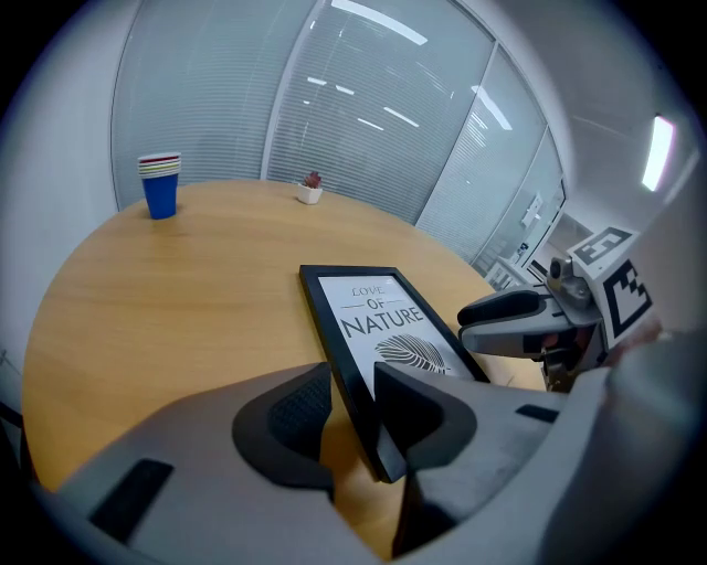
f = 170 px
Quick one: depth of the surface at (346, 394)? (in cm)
10.0 centimetres
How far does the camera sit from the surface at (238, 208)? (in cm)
28.7 centimetres
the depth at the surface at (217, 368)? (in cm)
8.7 centimetres
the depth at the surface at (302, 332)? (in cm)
13.4 centimetres
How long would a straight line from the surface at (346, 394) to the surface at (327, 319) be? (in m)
0.063 metres
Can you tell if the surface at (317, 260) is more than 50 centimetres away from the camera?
No
